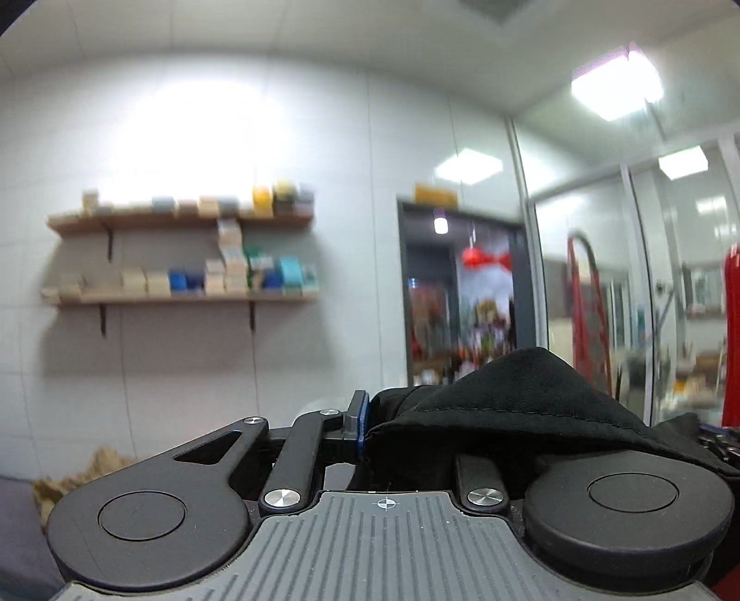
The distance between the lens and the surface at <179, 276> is 1.09 m.
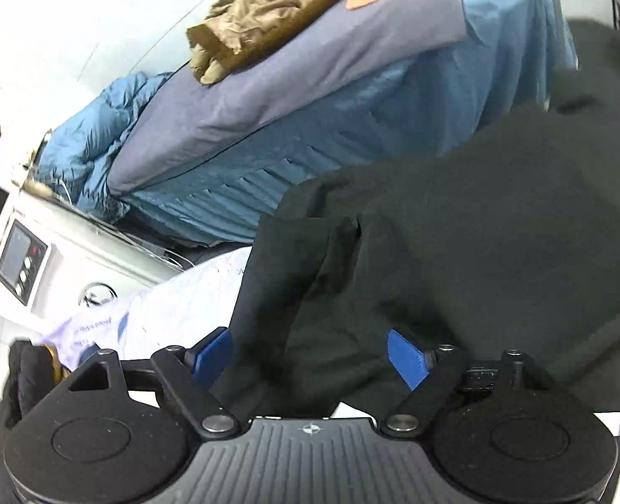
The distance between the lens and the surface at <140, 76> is 1.28 m.
